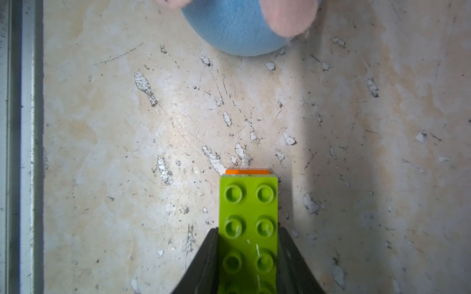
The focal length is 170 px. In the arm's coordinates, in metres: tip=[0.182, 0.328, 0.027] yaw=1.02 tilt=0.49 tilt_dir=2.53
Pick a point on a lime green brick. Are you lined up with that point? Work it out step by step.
Lime green brick: pixel (248, 198)
Spot straight below the gripper: (243, 237)
Offset right in the picture ≈ 0.001 m
Offset up in the picture ≈ 0.027 m
Picture right, in the arm's axes = (cos(yaw), sin(yaw)) = (cos(1.02), sin(1.02)) = (0.523, 0.852)
Picture up, in the arm's axes = (-sin(yaw), cos(yaw)) = (-0.852, 0.523)
Move = offset right × picture right + offset up × picture up = 0.001 × (0.523, 0.852) + 0.027 × (-0.852, 0.523) = (-0.022, 0.015) m
New position = tip + move = (0.182, 0.328) + (-0.022, 0.015) = (0.160, 0.343) m
Distance to move = √((-0.022)² + 0.015²) = 0.027 m
Lined up (within 0.02 m)? 0.027 ≥ 0.02, so no
